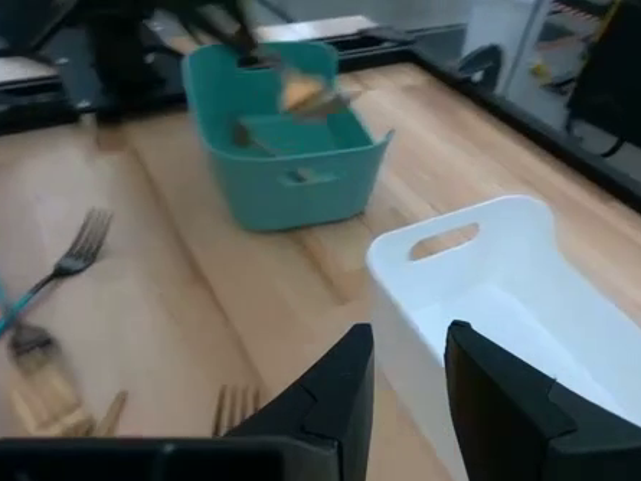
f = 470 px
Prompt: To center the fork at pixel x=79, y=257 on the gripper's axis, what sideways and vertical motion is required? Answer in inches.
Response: Move 8.8 inches left and 2.5 inches down.

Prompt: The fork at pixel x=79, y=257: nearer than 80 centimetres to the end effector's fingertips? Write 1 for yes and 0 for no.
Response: 1

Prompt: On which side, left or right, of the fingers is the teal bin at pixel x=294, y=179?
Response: That's left.

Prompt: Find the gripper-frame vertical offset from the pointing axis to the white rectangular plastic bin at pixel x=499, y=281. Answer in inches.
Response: It's 3.4 inches down.

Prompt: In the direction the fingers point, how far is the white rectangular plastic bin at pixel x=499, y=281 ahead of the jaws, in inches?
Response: Close to 9.1 inches.

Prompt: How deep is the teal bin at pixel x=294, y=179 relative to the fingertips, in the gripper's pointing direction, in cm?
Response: About 24.3 centimetres, forward only.

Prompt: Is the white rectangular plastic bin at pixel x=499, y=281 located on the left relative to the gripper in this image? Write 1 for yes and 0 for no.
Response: 0

